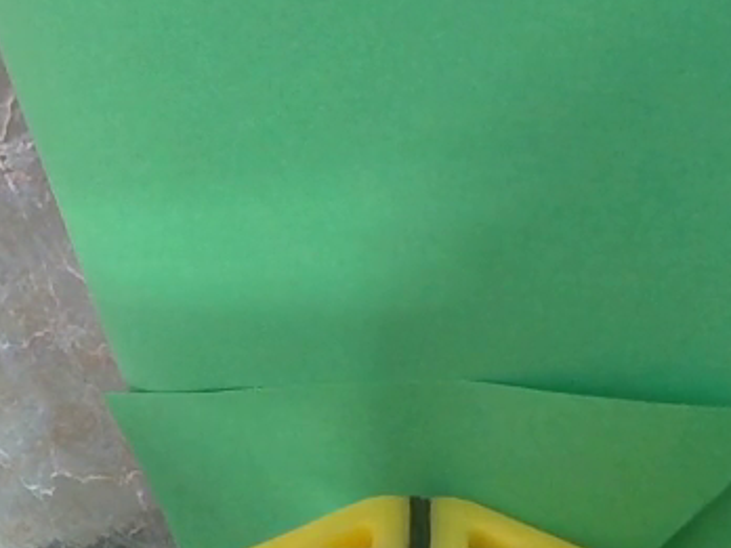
Query: Say which is more distant from the camera: the surface at column 564, row 36 or the surface at column 30, row 141.
Result: the surface at column 30, row 141
Query: Guess how far the surface at column 66, row 336 is from the lens. Round it.
Result: 5 inches
Query: Say the depth of the surface at column 265, row 145. Round it.
Result: 4 inches
Query: How far into the scene is the surface at column 698, row 76, counting from the camera? Round it.
Result: 2 inches
Query: What's the camera depth reading for the surface at column 318, row 53? Round it.
Result: 3 inches
Query: Depth estimate for the surface at column 711, row 137, please. Round it.
Result: 2 inches
Query: Can you estimate how far the surface at column 30, row 141 is from the surface at column 698, row 76? Round it.
Result: 4 inches
